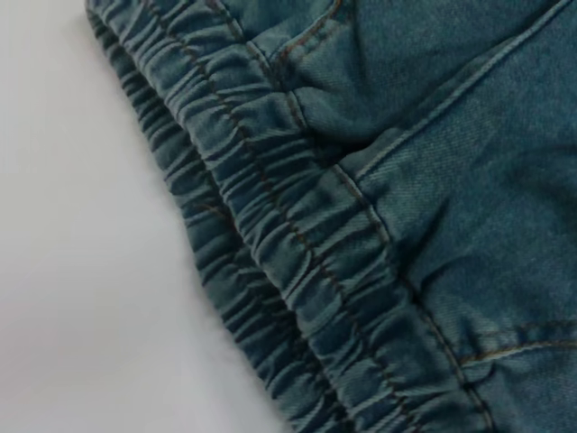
Q: For this image, is the spot at (353, 415) less than 80 millimetres away from the camera?
A: no
Q: Estimate the true distance between the spot at (572, 398) and the spot at (411, 330). A rough figure will do. Write numbers in words.
A: sixty-one millimetres
Q: Estimate how far from the lens the spot at (192, 297) is. A rough figure will do. Write numbers in words.
A: two hundred eleven millimetres
Q: Depth of the spot at (114, 96) from the viewer? A rough figure will do. Write numbers in words.
A: two hundred twenty-seven millimetres
